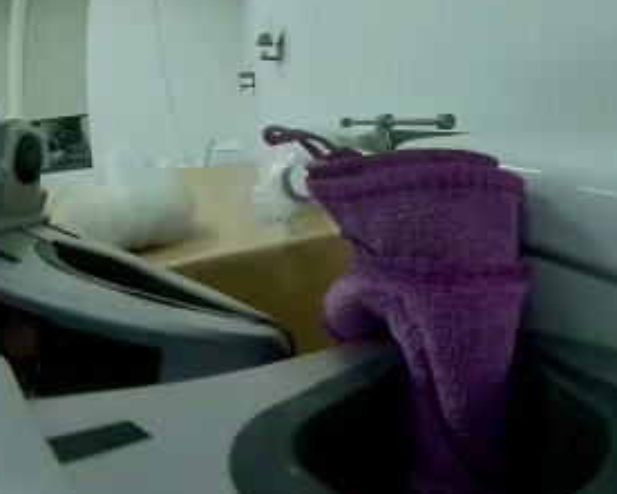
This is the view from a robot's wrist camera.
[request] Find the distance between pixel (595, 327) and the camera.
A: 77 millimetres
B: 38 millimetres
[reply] A: 77 millimetres
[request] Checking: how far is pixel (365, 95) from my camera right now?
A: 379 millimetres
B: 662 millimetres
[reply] B: 662 millimetres
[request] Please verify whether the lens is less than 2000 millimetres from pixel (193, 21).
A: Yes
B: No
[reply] B: No
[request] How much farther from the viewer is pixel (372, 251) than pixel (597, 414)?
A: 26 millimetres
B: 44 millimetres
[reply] B: 44 millimetres
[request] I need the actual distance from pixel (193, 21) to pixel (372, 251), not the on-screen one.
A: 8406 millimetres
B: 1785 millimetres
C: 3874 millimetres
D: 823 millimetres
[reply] C: 3874 millimetres
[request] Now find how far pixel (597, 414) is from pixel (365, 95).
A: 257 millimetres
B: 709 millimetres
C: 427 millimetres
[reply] B: 709 millimetres
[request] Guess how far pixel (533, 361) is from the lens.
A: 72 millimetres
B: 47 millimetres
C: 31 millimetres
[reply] A: 72 millimetres
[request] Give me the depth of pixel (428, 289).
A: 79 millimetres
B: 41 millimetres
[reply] A: 79 millimetres
